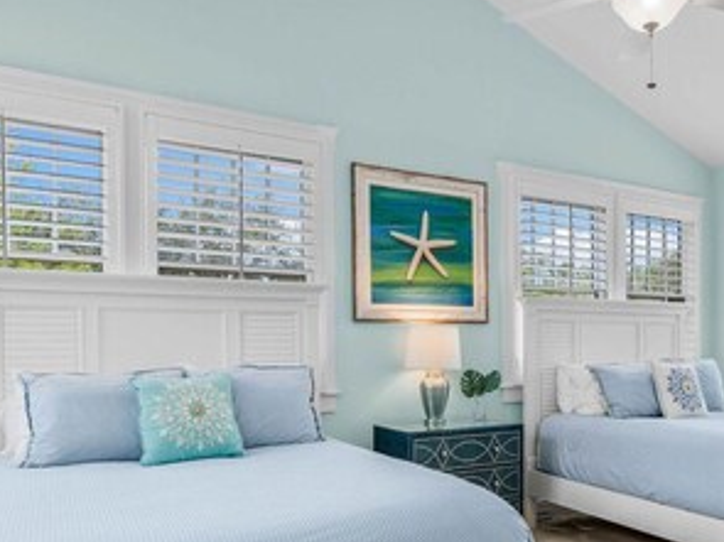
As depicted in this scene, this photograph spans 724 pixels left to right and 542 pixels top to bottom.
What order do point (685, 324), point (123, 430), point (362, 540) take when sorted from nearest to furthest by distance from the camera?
point (362, 540) → point (123, 430) → point (685, 324)

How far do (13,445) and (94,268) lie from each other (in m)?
0.94

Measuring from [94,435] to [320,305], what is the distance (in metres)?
1.50

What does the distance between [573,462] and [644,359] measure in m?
1.33

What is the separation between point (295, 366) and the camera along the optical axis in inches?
148

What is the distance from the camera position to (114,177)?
382 centimetres

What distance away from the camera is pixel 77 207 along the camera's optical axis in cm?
375

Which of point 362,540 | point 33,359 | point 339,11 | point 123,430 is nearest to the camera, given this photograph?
point 362,540

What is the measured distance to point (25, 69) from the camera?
3.70m

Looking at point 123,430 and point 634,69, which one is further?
point 634,69

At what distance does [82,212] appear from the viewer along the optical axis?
376cm

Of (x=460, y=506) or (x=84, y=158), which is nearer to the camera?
(x=460, y=506)

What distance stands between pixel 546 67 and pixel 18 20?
9.96ft

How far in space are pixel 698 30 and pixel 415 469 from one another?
3.39 metres

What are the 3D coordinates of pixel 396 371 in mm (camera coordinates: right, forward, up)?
(217, 4366, -600)

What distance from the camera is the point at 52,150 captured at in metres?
3.73

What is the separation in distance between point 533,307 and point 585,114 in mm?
1488

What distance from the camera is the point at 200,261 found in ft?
12.9

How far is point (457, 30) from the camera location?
476 cm

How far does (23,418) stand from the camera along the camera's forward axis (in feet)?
10.1

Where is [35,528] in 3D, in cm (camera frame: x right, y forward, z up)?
(-73, 178, -60)

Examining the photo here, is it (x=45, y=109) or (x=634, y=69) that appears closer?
(x=45, y=109)

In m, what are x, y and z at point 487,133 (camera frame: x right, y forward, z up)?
(0.82, 4.79, 0.86)
